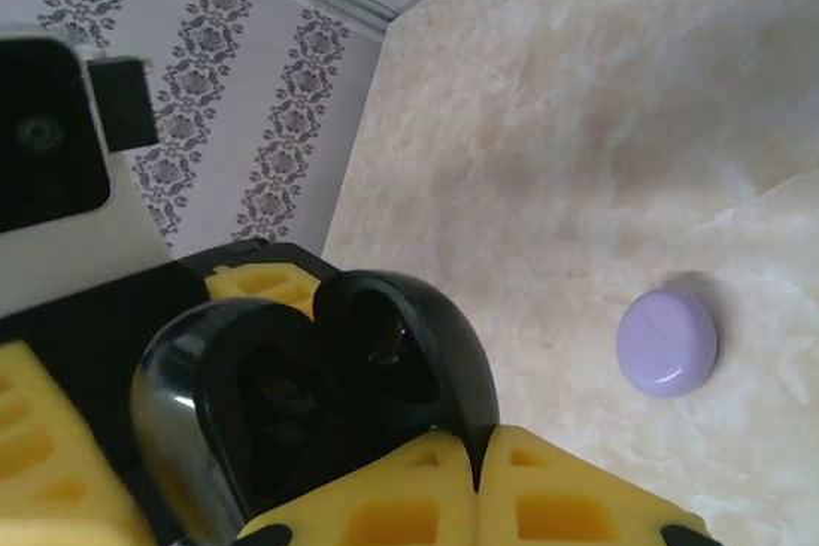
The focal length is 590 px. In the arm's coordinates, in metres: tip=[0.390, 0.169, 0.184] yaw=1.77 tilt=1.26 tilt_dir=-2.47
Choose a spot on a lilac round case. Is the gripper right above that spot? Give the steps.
Lilac round case: pixel (669, 342)
Going straight down, the gripper lands at: (480, 460)
Error right in the image ≈ -0.067 m, ignoring height (the point only appears right of the landing spot because of the viewpoint)
Error up in the image ≈ 0.077 m
Image right, in the arm's axes = (cos(yaw), sin(yaw)) = (cos(1.77), sin(1.77)) = (-0.198, 0.980)
Image up, in the arm's axes = (-sin(yaw), cos(yaw)) = (-0.980, -0.198)
Move = error right · image right + error up · image up = -0.067 · (-0.198, 0.980) + 0.077 · (-0.980, -0.198) = (-0.062, -0.081) m
Goal = tip + move = (0.390, 0.169) + (-0.062, -0.081) = (0.328, 0.088) m
Distance to move = √((-0.062)² + (-0.081)²) = 0.102 m
Lined up (within 0.02 m)? 0.102 ≥ 0.02, so no
